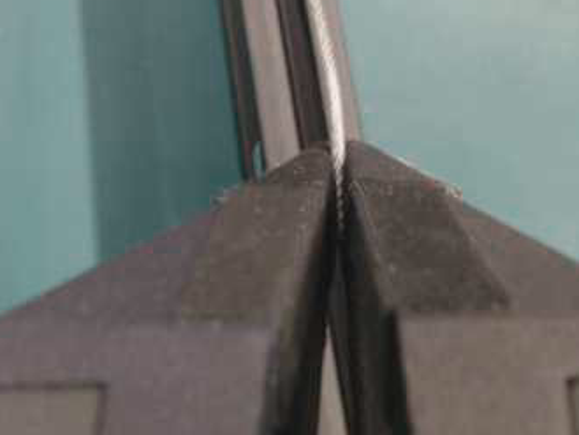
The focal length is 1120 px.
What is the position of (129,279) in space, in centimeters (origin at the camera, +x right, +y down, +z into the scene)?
(-1.5, 0.6, 10.7)

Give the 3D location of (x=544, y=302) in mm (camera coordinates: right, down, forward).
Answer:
(23, 8, 101)

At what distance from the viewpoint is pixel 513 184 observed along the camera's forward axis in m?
0.25

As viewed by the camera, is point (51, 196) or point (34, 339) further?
point (51, 196)

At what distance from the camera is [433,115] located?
10.14 inches

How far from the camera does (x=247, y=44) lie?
21.1cm

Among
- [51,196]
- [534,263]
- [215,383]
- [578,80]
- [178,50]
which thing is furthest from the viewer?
[578,80]

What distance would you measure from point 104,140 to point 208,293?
14.0 cm

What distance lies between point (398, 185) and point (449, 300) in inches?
1.74

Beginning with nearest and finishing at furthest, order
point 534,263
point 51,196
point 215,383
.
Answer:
point 215,383, point 534,263, point 51,196

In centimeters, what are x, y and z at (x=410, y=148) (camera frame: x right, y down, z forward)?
(2.7, -1.5, 25.3)

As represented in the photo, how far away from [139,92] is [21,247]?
0.04m

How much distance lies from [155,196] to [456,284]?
136mm

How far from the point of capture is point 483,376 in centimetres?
9.0

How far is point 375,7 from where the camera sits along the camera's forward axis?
267 mm

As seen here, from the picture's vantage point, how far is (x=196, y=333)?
9.4 centimetres

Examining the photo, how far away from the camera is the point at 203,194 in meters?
0.24

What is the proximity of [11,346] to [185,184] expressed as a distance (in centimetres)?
14.4

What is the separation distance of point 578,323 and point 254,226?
1.52 inches

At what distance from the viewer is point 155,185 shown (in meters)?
0.23

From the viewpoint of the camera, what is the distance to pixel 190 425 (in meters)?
0.09

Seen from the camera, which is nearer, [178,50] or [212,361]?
[212,361]

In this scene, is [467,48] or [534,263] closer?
[534,263]
